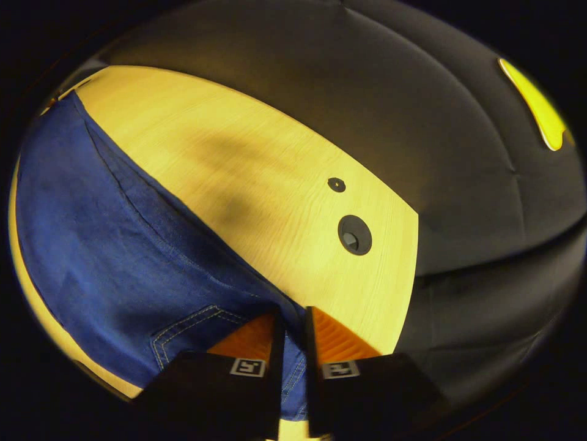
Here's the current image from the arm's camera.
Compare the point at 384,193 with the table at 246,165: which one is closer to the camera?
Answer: table at 246,165
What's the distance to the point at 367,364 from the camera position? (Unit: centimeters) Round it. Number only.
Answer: 6
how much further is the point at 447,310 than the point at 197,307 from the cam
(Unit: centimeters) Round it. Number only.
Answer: 21
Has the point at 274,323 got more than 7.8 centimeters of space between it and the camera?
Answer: yes
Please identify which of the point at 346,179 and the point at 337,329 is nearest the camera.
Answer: point at 337,329
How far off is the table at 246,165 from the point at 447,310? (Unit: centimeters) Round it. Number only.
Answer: 55
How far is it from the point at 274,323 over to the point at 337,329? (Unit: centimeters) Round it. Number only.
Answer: 4
